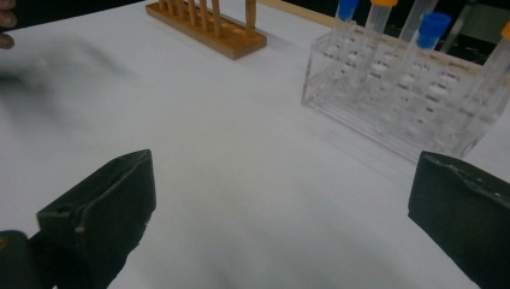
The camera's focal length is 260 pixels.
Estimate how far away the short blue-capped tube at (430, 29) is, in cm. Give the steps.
True size ≈ 1.5 cm
Edges: (422, 25), (442, 35)
Size in pixels = sqrt((442 - 422)^2 + (35 - 25)^2) = 22 px
Distance = focal length * true size / size in pixels = 260 * 1.5 / 22 = 17.7 cm
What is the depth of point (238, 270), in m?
0.171
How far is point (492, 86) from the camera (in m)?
0.194
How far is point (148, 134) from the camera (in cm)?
25.9
